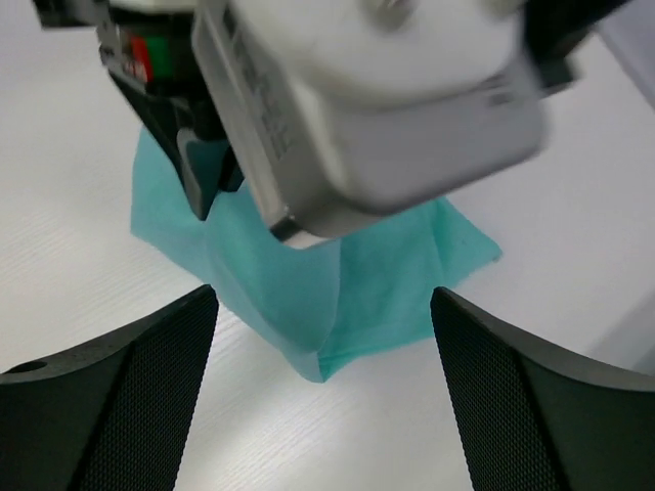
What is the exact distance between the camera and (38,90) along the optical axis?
14.08 inches

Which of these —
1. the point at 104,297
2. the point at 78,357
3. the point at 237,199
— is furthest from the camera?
the point at 104,297

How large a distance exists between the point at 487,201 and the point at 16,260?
1.397 feet

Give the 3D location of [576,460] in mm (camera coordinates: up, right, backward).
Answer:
(-35, 40, -64)

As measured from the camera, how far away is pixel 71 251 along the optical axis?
1.112 ft

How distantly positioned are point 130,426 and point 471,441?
85mm

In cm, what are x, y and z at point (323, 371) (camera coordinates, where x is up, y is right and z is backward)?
(-10.9, -0.4, -34.6)

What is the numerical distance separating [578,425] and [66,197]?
15.61 inches

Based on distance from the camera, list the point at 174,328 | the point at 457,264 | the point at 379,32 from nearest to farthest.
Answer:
the point at 379,32 < the point at 174,328 < the point at 457,264

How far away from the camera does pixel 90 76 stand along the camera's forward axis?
0.365 metres

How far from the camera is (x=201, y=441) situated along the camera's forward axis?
1.074 ft

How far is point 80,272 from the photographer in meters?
0.337

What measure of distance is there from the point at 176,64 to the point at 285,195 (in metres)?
0.053

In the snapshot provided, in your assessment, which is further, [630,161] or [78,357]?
[630,161]

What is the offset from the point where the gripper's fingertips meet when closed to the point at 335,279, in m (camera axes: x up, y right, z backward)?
(0.000, 0.006, -0.057)

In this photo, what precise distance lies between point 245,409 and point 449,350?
25.9cm

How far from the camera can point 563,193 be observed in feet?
1.328

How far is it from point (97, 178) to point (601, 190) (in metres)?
0.490

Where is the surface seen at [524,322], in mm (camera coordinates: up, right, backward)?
(-73, 185, -377)

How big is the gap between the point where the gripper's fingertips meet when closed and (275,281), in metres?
0.043

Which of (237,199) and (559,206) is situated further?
(559,206)

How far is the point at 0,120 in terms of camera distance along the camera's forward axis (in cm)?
34.9

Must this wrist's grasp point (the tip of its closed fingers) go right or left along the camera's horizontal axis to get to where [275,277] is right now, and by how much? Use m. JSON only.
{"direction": "left", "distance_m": 0.022}

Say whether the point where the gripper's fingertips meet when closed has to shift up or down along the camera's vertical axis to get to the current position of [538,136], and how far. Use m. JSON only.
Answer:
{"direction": "up", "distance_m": 0.033}

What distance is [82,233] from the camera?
342mm

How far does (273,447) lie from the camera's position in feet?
1.093

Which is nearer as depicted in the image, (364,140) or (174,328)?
(364,140)
